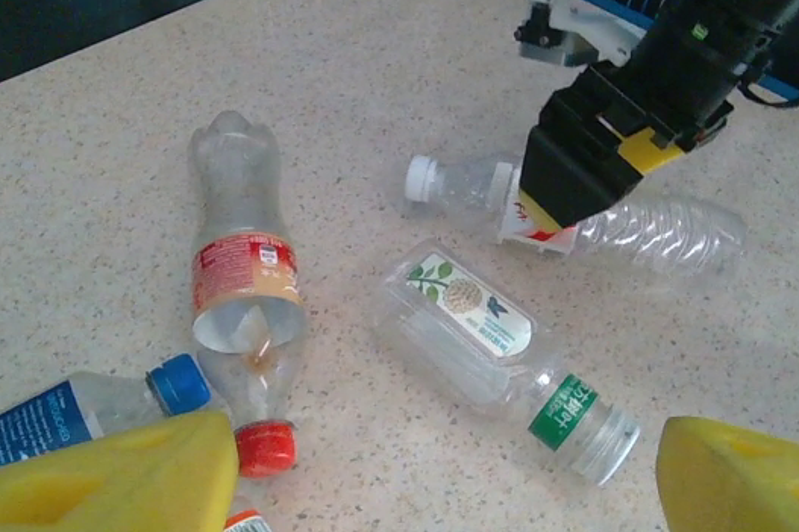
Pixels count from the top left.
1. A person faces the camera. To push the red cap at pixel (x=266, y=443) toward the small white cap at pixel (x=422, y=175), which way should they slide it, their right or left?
left
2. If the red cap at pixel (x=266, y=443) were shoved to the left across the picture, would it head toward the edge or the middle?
the edge
